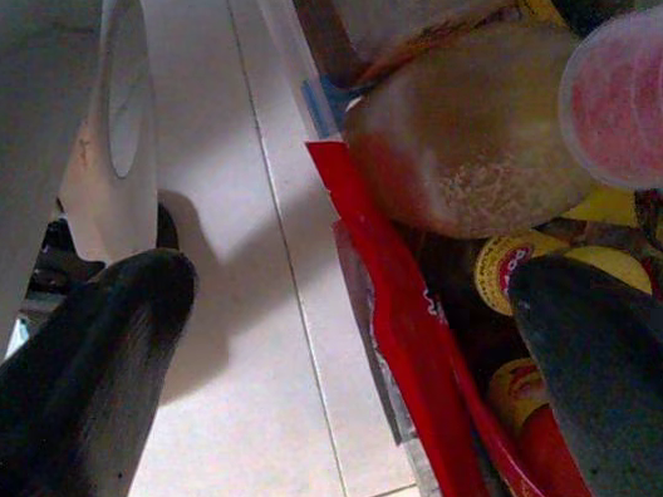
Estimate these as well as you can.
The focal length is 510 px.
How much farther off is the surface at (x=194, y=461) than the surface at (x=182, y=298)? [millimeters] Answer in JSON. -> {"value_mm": 479}
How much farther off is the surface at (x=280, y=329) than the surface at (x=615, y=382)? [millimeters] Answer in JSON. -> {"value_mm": 495}
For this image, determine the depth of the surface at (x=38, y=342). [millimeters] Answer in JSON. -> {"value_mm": 64}
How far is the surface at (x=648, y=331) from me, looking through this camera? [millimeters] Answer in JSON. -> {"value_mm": 70}
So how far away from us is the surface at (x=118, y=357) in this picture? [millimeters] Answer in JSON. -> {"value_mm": 67}
